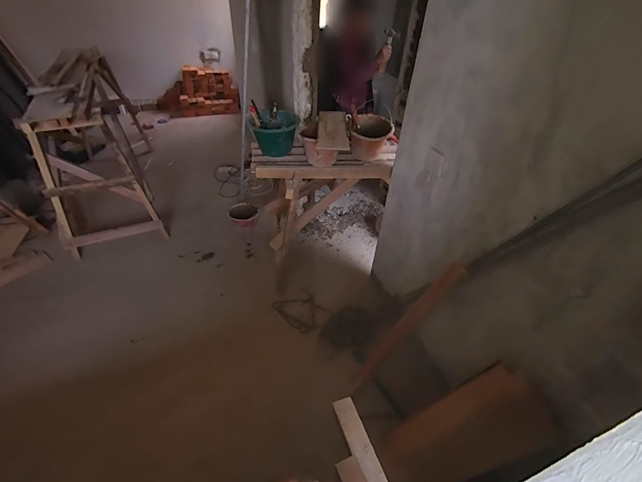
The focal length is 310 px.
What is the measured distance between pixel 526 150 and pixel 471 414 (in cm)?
96.0

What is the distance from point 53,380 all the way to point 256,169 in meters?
1.789

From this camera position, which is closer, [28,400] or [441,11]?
[441,11]

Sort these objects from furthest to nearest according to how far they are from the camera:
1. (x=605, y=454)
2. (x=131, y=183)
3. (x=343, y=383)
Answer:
(x=131, y=183) > (x=343, y=383) > (x=605, y=454)

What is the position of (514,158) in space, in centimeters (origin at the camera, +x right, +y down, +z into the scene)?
(60.3, -25.9, 97.0)

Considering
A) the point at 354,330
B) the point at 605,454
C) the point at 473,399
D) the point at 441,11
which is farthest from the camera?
the point at 354,330

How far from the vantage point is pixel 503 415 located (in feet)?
3.549

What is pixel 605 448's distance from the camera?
26.5cm

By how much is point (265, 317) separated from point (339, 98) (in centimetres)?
188.1

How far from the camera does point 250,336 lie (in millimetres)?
2075

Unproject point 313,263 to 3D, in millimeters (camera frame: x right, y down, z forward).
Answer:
(-60, 169, 2360)

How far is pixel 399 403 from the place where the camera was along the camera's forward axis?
140.7 centimetres

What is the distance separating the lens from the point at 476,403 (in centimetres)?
116.9

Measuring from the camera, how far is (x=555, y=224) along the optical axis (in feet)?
2.768

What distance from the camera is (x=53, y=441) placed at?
1.715 m

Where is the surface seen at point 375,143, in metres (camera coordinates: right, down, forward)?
(0.291, -0.521, 1.655)

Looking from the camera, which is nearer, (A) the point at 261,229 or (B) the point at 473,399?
(B) the point at 473,399

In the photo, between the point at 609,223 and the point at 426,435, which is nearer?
the point at 609,223

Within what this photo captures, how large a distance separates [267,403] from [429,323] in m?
1.084

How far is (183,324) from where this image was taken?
221.1 centimetres

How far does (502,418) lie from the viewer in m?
1.081

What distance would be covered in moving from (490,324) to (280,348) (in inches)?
49.14

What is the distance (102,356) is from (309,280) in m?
1.439
